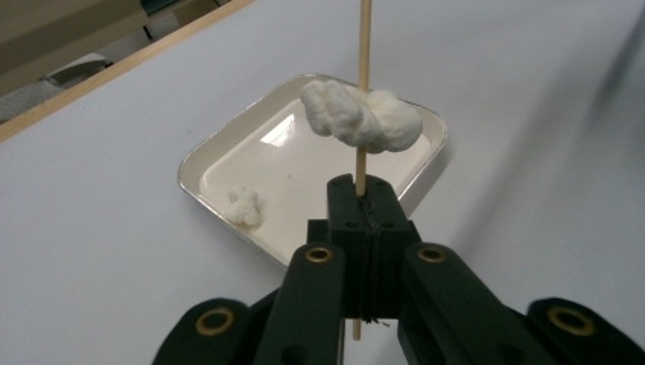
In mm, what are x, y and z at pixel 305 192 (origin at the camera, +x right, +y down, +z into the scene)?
(-12, 6, 224)

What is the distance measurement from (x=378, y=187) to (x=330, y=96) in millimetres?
32

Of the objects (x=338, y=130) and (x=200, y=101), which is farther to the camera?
(x=200, y=101)

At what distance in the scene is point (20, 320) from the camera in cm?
19.7

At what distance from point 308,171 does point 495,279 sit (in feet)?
0.438

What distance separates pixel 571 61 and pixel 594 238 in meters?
0.176

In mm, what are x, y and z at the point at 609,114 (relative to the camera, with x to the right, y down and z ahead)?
(201, -48, 229)

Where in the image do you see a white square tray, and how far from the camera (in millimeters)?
(206, 163), 252 millimeters

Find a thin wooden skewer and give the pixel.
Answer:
(362, 75)

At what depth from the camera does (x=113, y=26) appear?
1.183 metres

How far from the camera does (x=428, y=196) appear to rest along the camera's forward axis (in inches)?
8.23

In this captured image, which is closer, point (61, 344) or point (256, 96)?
point (61, 344)

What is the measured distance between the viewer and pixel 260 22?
16.71 inches

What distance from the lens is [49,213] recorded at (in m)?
0.254

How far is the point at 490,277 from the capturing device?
0.170m

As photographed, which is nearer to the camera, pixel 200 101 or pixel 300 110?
pixel 300 110

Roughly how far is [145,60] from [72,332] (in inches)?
14.64

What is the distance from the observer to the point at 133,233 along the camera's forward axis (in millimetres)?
228

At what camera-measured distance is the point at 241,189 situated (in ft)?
0.695
